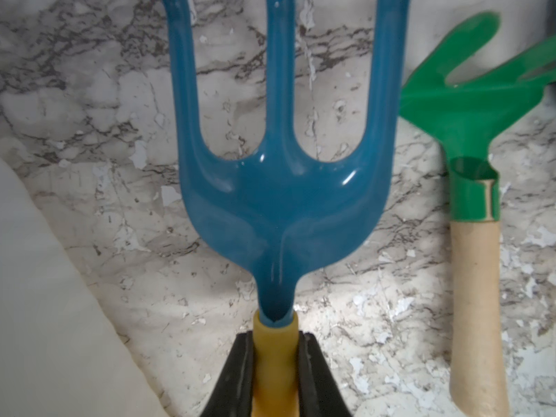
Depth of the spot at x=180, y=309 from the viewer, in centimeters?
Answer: Roughly 12.8 centimeters.
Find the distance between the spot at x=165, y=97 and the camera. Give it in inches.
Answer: Roughly 4.4 inches.
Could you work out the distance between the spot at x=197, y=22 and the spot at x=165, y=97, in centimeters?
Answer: Roughly 3.5 centimeters.
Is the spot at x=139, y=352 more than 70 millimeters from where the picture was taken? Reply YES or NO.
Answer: YES.
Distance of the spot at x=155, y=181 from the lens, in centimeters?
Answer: Roughly 11.8 centimeters.
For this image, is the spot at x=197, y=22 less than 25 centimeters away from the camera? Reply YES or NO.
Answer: YES.
